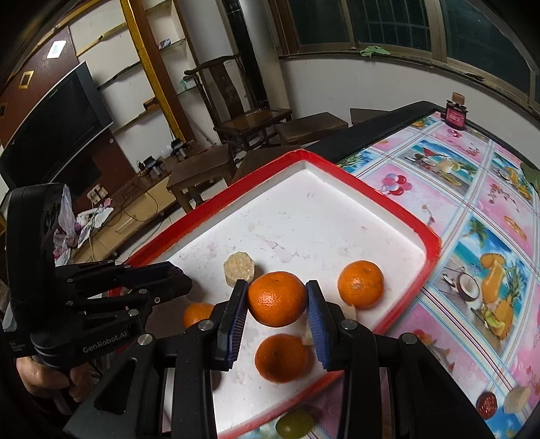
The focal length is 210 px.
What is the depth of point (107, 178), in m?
1.383
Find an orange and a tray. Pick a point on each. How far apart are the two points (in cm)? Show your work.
Orange: at (276, 298), depth ~ 10.4 cm
Tray: at (225, 315), depth ~ 8.7 cm
Gap across the image ~ 2.4 cm
Depth gap = 10.4 - 8.7 = 1.7 cm
Distance = sqrt(gap across the image**2 + depth gap**2) = sqrt(2.4**2 + 1.7**2) = 2.9 cm
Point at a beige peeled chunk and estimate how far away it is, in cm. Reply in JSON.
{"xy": [238, 269], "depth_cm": 16.9}
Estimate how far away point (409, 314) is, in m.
0.139
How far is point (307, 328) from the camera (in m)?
0.128
